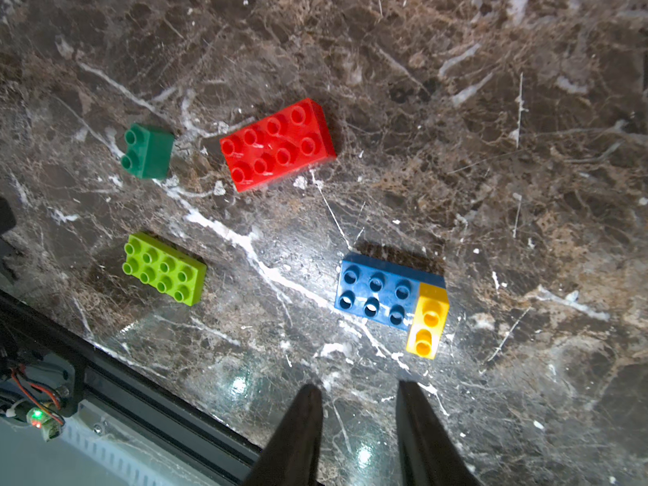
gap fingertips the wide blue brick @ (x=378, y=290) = 71 mm
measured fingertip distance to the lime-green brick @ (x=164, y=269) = 190 mm
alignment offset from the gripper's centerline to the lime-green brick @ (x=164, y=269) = 151 mm left, then 23 mm down
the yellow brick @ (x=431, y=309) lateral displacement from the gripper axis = 36 mm right
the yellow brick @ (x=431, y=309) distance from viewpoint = 138 mm
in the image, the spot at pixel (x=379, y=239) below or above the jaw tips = above
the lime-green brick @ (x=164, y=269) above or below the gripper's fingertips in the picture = above
